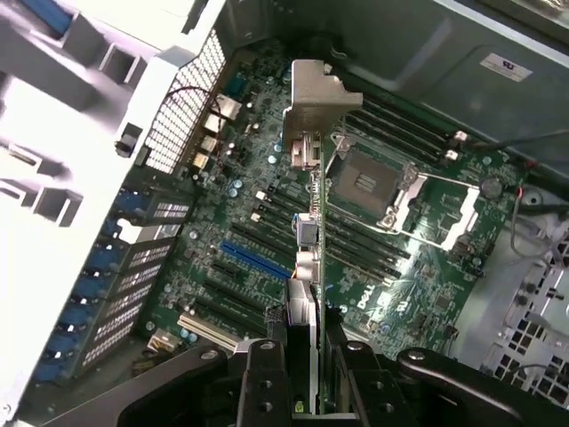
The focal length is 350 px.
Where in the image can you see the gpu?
(308, 240)

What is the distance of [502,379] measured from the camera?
0.336 meters

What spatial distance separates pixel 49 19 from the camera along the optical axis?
0.978 feet

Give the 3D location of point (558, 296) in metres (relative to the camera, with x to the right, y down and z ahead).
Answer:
(0.211, 0.061, 0.265)

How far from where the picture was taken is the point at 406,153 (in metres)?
0.342

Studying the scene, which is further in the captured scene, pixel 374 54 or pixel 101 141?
pixel 101 141

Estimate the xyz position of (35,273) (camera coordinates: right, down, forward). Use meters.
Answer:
(-0.256, 0.057, 0.357)

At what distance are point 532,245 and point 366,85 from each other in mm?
234

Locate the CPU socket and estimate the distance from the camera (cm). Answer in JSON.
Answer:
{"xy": [365, 181], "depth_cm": 34.1}

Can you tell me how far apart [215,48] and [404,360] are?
257 millimetres

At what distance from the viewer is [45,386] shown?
0.232m

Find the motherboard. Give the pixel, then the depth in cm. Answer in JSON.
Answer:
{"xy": [392, 267], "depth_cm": 34.0}

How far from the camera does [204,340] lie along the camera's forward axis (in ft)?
1.106

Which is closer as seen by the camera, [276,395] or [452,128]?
[276,395]

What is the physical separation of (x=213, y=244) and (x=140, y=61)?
0.601 ft

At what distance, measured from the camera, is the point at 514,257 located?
13.75 inches

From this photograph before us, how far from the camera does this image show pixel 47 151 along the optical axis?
35.6 centimetres

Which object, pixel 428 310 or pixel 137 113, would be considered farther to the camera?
pixel 428 310

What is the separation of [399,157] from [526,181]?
0.139m

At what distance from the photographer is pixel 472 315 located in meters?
0.352
